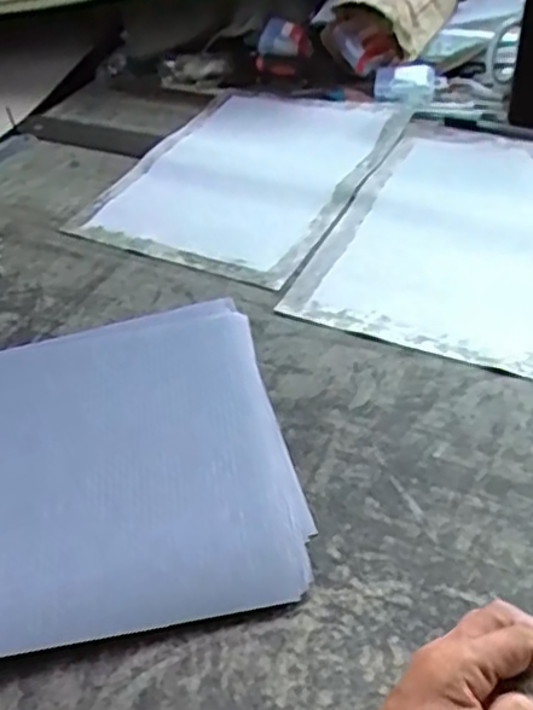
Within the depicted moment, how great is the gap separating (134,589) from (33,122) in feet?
2.315

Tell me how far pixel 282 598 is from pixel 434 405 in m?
0.188

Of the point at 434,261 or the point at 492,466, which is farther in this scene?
the point at 434,261

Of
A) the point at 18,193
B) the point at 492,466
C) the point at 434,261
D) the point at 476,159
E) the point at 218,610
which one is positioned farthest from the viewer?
the point at 18,193

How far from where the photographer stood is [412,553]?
1.478 ft

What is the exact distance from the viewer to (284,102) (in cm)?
91.4

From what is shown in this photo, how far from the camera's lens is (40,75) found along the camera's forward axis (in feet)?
3.442

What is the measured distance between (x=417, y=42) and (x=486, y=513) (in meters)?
0.674

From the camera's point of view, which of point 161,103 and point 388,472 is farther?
point 161,103

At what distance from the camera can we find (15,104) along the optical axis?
3.380ft

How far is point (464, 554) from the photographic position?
0.446 meters

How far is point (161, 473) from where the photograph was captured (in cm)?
48.8

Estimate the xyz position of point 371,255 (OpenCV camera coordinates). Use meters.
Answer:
(0.096, -0.090, 0.668)

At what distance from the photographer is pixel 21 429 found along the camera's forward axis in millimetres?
529

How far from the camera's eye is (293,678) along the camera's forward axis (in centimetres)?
40.3

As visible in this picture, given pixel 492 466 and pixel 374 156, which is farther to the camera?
pixel 374 156

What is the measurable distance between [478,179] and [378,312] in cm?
21.9

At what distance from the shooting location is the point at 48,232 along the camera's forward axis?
76.6 centimetres

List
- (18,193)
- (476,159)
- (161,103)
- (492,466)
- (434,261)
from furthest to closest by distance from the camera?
(161,103), (18,193), (476,159), (434,261), (492,466)

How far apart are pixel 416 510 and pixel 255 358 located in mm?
184

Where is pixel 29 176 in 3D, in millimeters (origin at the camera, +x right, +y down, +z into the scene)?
(-270, -203, 858)

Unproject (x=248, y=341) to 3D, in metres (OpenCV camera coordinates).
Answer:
(-0.015, -0.011, 0.601)

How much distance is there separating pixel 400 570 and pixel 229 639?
110 mm
